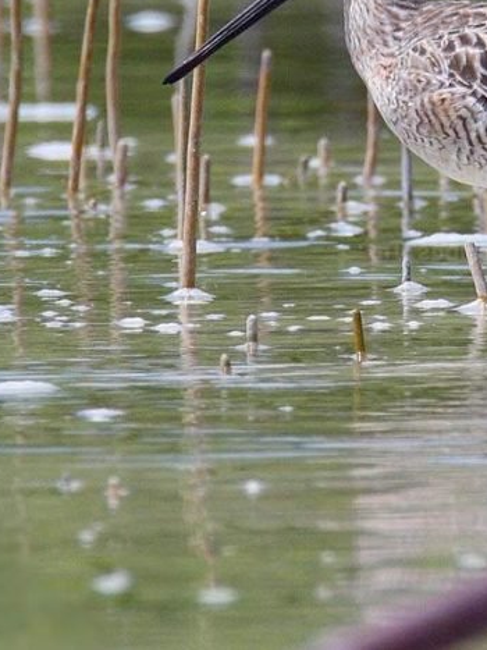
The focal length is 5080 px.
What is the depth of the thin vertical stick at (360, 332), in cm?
1320.3
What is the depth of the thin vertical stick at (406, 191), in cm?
1828.1
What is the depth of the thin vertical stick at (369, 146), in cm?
1909.4
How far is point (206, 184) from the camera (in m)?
18.156
